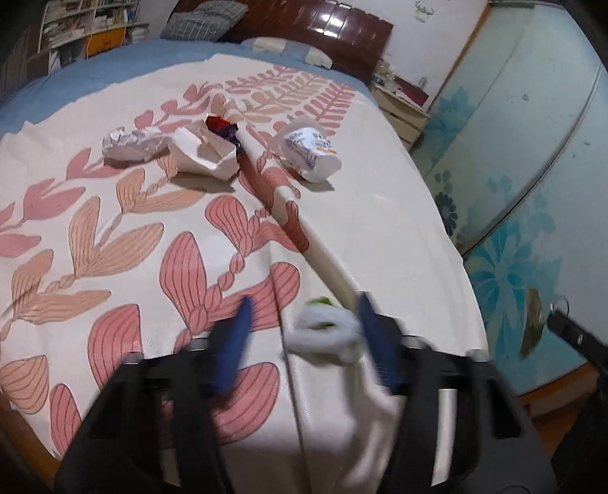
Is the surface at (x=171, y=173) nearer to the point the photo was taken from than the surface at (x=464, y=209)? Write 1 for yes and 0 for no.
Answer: 1
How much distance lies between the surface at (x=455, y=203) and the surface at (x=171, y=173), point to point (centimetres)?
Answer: 134.3
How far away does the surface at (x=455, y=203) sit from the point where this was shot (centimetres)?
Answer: 110.6
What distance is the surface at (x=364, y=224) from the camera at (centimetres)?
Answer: 22.5
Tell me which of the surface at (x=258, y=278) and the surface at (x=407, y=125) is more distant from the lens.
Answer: surface at (x=407, y=125)
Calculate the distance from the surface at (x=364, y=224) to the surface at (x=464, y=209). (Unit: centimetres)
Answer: 114.2
